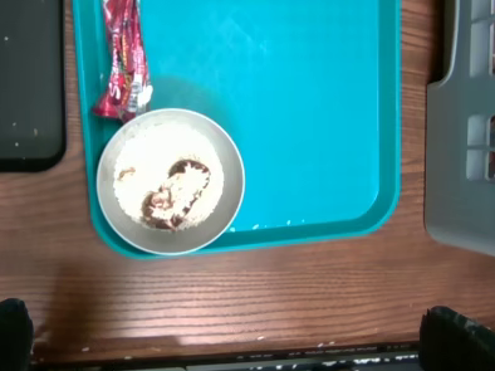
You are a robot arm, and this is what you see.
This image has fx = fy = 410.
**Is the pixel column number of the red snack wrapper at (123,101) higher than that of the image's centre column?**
No.

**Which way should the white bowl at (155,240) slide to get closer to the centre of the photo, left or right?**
Right.

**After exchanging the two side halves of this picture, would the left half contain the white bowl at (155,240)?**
No.

